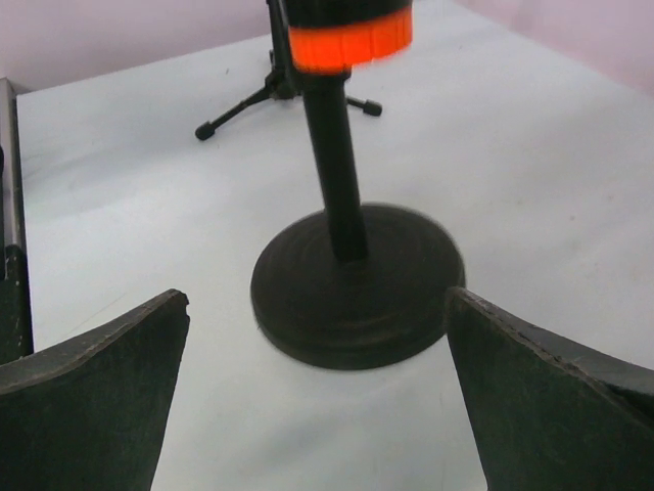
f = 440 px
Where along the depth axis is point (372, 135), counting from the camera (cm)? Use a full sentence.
Seen from the camera, point (372, 135) lies at a depth of 49.8 cm.
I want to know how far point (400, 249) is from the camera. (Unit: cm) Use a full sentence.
Point (400, 249) lies at roughly 21.7 cm from the camera.
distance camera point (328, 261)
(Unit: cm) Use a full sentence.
Point (328, 261) appears at a camera distance of 21.8 cm.
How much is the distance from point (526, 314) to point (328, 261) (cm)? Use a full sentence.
Measured in 3D, the distance from point (526, 314) to point (328, 261) is 19.4 cm.
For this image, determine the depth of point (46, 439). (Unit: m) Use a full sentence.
In this image, the depth of point (46, 439) is roughly 0.070 m.
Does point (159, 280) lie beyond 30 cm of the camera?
yes
